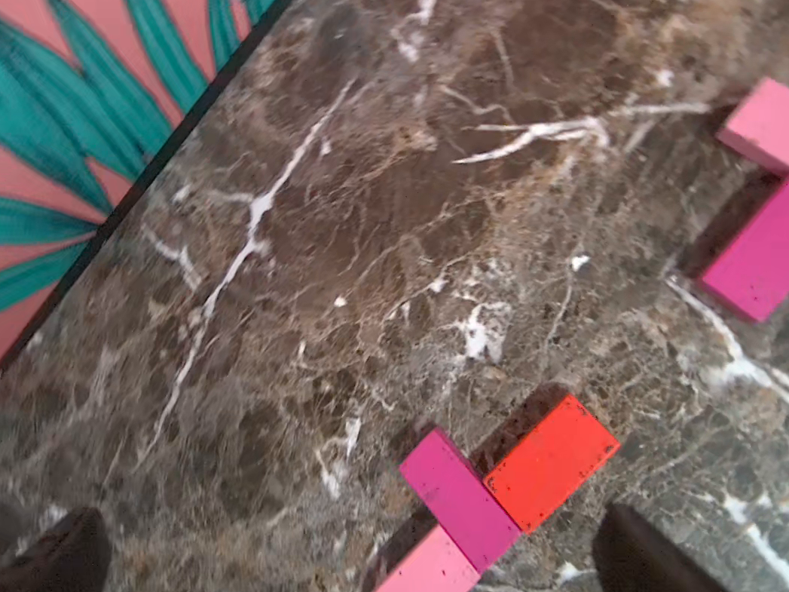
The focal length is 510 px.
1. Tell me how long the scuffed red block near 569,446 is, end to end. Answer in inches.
2.4 inches
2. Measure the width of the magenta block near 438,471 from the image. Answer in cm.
2.9 centimeters
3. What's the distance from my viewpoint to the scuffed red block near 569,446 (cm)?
24.3 centimeters
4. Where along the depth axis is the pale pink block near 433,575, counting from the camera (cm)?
25.6 centimeters
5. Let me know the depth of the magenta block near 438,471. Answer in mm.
263 millimeters
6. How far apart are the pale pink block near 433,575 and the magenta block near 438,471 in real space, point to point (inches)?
1.8 inches
